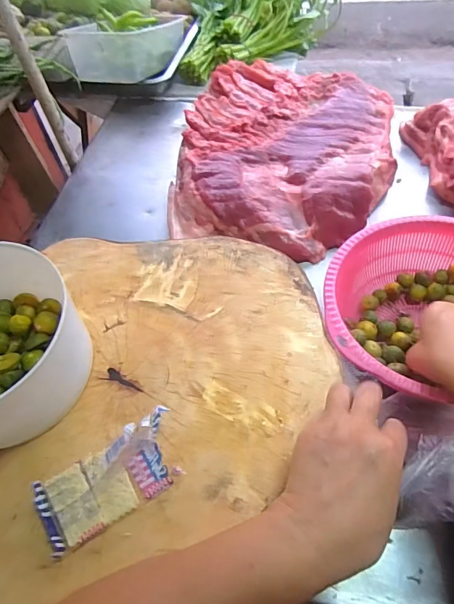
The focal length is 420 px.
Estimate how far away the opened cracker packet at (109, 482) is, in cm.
34.4
